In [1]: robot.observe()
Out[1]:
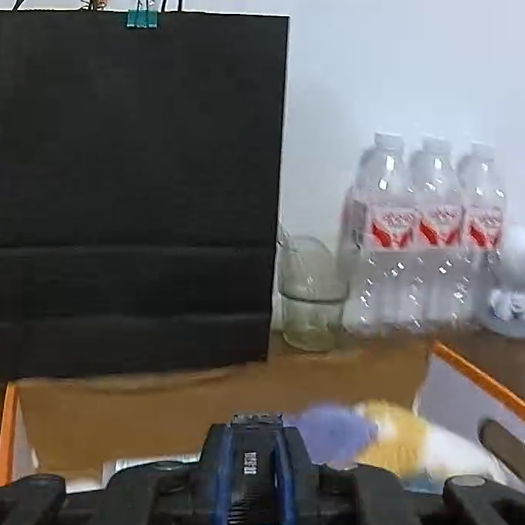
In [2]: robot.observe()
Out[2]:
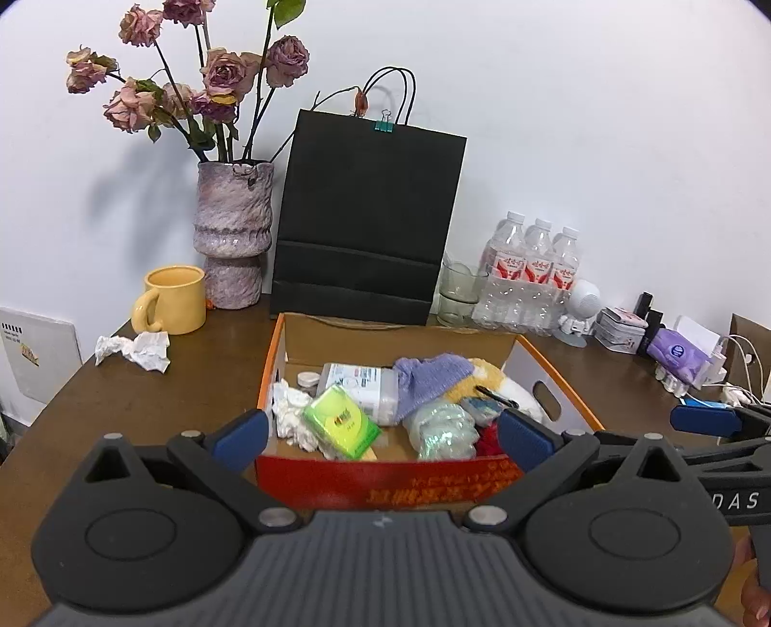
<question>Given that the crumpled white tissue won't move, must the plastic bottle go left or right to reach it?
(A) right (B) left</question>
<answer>(B)</answer>
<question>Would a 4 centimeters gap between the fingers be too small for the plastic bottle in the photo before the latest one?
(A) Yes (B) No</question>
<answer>(A)</answer>
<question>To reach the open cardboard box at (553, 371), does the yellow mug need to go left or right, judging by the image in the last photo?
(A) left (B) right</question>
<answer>(B)</answer>
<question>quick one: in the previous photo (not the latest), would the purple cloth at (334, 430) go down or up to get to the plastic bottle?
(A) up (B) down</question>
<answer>(A)</answer>
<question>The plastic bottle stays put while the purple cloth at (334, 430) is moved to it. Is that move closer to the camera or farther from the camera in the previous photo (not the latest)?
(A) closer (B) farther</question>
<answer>(B)</answer>
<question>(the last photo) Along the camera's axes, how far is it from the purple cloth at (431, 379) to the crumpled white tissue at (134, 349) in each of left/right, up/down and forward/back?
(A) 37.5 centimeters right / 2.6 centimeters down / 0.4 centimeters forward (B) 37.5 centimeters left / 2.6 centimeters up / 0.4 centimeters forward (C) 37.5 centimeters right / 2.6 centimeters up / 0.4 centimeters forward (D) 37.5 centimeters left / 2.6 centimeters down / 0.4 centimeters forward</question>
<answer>(B)</answer>
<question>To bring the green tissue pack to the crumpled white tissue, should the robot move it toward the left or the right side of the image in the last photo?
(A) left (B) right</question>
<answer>(A)</answer>
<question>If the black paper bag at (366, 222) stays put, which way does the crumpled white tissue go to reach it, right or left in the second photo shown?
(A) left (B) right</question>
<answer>(B)</answer>
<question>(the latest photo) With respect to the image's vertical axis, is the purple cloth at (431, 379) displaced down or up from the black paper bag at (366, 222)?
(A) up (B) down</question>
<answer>(B)</answer>
